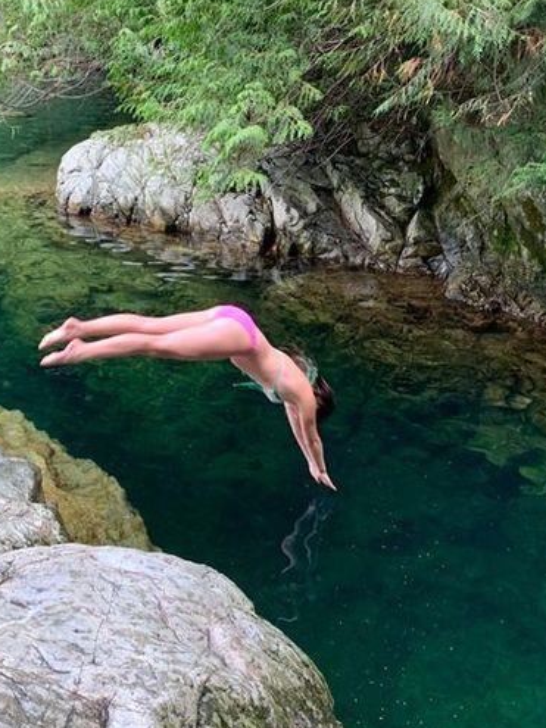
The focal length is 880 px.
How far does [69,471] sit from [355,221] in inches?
233

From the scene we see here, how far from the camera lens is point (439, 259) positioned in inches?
417

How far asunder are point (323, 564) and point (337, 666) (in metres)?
0.91

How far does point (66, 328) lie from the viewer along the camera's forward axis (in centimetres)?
521

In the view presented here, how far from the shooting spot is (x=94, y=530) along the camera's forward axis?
223 inches

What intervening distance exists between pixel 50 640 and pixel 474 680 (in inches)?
114

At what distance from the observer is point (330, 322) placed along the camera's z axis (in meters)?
9.52

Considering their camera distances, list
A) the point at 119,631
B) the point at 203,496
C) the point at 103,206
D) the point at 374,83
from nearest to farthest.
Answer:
the point at 119,631 < the point at 203,496 < the point at 374,83 < the point at 103,206

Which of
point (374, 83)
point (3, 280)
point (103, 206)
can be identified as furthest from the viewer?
point (103, 206)

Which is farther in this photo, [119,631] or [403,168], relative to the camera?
[403,168]

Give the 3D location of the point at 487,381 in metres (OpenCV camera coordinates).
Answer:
(2.01, 0.16, 8.15)

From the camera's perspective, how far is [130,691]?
2.97 m

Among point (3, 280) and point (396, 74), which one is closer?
point (396, 74)

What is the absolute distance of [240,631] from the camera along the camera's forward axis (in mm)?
3513

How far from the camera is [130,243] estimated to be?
1209 centimetres

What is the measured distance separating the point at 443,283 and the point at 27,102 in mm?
8059

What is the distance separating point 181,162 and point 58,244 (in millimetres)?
2028

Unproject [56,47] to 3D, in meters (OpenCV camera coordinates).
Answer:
(-3.01, -4.43, 12.34)

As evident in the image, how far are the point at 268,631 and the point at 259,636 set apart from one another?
0.40 feet

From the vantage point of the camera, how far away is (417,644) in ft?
17.5

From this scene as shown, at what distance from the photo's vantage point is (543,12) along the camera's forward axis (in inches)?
279

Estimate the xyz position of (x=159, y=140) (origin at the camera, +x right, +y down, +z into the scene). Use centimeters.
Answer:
(-158, -316, 1242)

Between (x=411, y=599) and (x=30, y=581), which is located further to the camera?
(x=411, y=599)
